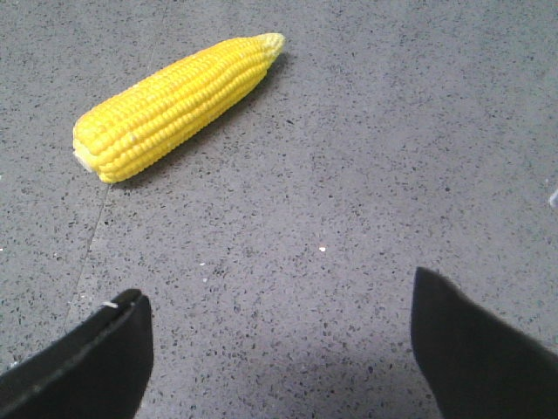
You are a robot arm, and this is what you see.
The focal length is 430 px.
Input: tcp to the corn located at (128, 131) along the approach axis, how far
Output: 170 millimeters
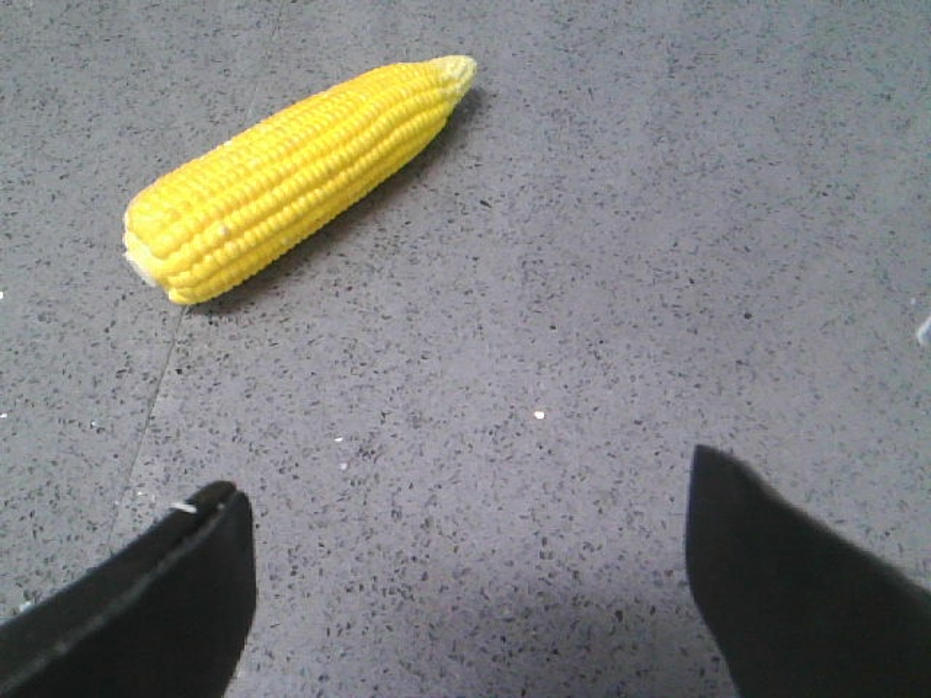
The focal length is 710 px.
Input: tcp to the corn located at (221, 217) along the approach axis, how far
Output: 172 millimeters
